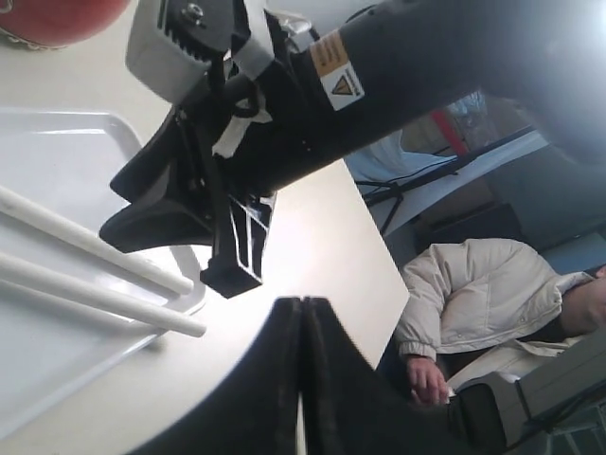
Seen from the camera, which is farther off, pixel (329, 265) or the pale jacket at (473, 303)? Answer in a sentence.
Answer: The farther one is the pale jacket at (473, 303).
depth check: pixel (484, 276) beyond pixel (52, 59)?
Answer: Yes.
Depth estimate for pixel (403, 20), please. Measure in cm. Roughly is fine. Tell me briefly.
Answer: Estimated at 19 centimeters.
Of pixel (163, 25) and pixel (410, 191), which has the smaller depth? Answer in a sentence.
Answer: It's pixel (163, 25).
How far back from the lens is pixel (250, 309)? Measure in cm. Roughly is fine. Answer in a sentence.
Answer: Pixel (250, 309) sits about 48 centimeters away.
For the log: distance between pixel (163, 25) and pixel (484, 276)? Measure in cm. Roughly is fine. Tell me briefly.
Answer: About 123 centimeters apart.
